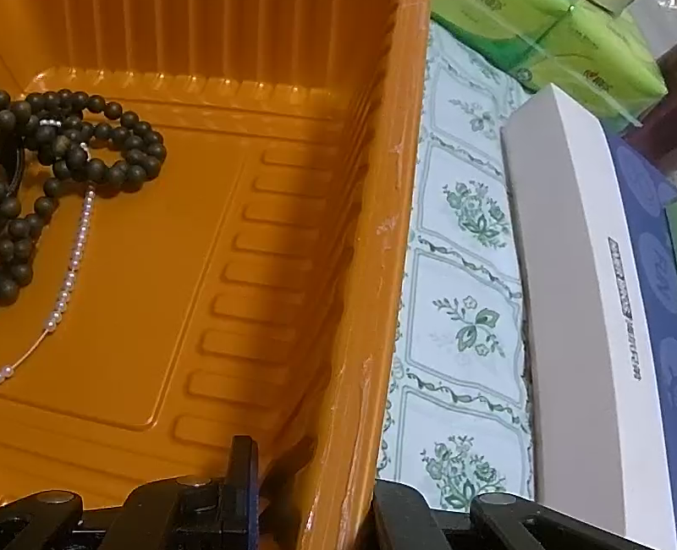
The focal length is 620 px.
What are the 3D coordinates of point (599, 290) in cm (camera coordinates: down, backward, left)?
(0.8, -33.9, -14.9)

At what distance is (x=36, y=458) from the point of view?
167 mm

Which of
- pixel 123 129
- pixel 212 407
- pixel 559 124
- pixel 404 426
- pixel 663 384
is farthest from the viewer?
pixel 559 124

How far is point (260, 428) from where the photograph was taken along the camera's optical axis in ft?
0.583

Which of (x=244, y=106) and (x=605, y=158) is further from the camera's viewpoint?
(x=605, y=158)

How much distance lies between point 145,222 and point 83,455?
89 millimetres

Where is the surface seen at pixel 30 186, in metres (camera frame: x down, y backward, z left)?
(-0.035, -0.218, 0.115)

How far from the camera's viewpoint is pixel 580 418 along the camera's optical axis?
12.44 inches

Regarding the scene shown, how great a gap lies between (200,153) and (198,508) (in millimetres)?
176

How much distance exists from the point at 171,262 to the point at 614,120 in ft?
1.559

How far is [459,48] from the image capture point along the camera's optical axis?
468 mm

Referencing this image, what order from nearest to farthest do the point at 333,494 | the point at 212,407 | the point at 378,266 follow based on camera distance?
1. the point at 333,494
2. the point at 378,266
3. the point at 212,407

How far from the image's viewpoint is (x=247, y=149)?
0.806 ft

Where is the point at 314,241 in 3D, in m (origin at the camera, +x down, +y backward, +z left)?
(-0.012, -0.219, 0.008)

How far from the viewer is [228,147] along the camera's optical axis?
0.246 meters

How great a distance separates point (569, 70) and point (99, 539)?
53.8cm

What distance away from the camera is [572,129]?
412mm

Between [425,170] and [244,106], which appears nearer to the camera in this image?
[244,106]

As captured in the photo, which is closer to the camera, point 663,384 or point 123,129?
point 123,129

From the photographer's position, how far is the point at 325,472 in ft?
0.328

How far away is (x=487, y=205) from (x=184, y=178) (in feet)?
0.736

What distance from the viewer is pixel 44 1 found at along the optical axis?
25.1cm

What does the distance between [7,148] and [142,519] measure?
0.608 feet
